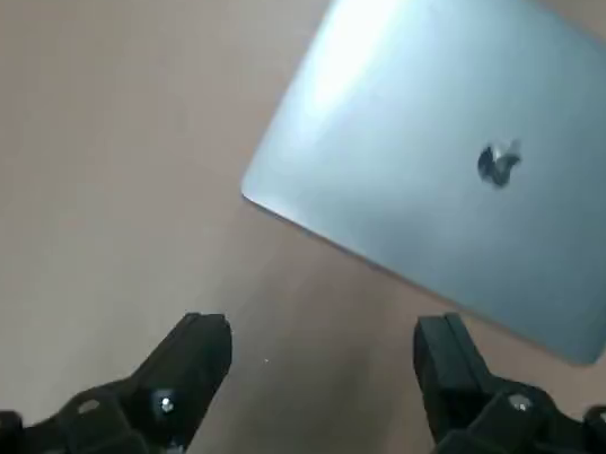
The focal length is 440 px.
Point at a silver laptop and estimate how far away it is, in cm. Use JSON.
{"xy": [456, 137], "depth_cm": 31.1}
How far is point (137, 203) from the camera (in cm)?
31.5
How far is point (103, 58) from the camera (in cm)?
30.1
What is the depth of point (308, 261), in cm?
32.7
